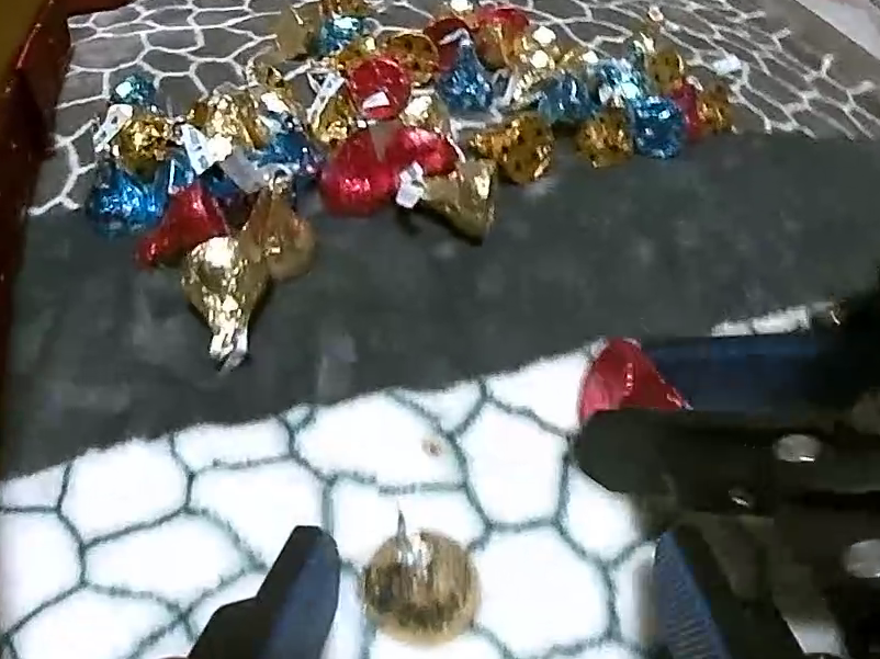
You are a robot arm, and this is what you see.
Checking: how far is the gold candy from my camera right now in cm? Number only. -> 11.8
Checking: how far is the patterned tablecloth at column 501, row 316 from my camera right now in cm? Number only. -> 16.7
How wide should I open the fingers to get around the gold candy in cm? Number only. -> 2.2
